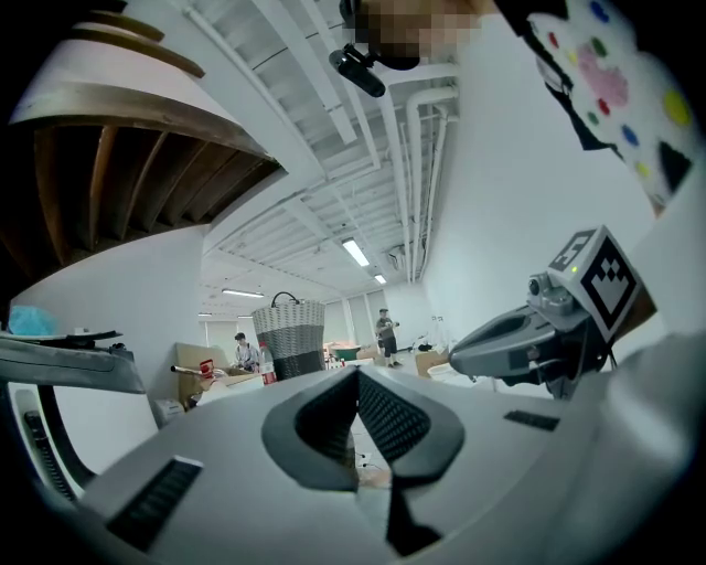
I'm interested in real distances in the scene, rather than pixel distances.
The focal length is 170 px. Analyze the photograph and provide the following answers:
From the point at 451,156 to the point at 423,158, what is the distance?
0.29 m

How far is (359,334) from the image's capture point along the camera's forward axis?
5417mm

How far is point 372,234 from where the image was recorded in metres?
2.93

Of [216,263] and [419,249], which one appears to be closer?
[216,263]

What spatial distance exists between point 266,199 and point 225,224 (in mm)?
643

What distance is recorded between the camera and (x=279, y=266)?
138.59 inches

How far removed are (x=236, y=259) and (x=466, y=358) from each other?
344.9cm

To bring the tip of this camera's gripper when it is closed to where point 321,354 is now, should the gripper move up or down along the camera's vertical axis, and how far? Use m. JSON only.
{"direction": "down", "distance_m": 0.372}

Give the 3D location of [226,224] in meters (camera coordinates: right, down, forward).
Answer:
(-1.434, -0.662, 1.582)

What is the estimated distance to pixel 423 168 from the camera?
145.1 cm

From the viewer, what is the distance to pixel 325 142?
120.6 cm

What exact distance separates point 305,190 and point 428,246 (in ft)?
8.05

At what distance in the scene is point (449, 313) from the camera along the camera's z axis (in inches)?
111.54

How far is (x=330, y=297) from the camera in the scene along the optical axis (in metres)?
5.37

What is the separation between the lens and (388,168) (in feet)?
5.29

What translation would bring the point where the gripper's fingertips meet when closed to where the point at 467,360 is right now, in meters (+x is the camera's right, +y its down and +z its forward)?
(0.095, 0.016, 0.012)

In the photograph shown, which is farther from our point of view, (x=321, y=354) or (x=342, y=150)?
(x=342, y=150)

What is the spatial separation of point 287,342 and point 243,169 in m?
1.38

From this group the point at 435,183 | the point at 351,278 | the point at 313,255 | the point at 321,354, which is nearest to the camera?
the point at 321,354

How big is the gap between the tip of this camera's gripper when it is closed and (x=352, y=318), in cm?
553.7

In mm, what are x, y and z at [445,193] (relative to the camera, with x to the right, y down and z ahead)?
(1070, -1015, 1619)

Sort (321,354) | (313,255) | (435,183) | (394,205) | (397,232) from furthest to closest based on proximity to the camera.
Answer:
1. (313,255)
2. (397,232)
3. (394,205)
4. (435,183)
5. (321,354)

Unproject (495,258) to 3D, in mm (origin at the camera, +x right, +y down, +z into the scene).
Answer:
(1112, -180, 1035)

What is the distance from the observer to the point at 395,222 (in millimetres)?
2673

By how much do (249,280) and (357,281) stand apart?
3316mm

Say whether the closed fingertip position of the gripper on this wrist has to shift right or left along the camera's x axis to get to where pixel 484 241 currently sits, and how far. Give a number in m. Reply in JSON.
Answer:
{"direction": "right", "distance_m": 1.085}

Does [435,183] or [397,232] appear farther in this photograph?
[397,232]
